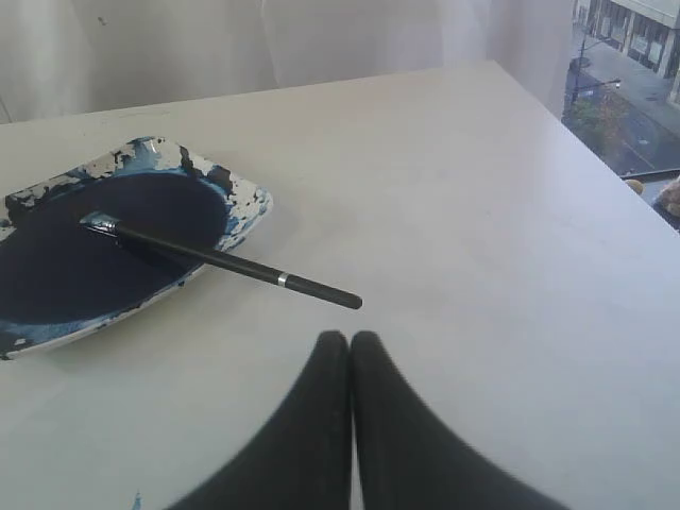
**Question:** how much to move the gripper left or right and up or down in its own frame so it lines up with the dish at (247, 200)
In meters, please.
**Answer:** The sideways and vertical offset from the gripper's axis to the dish at (247, 200) is 0.079 meters left and 0.059 meters down.

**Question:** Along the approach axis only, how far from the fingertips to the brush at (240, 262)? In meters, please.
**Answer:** The along-axis distance from the fingertips to the brush at (240, 262) works out to 0.227 meters.

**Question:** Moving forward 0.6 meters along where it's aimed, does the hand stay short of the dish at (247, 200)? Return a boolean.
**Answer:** False

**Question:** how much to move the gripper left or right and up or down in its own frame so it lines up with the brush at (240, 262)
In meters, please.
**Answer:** In the tool frame, pointing the fingers straight at the brush at (240, 262) calls for a shift of 0.067 meters left and 0.070 meters down.

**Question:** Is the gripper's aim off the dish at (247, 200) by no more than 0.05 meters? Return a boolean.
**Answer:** False

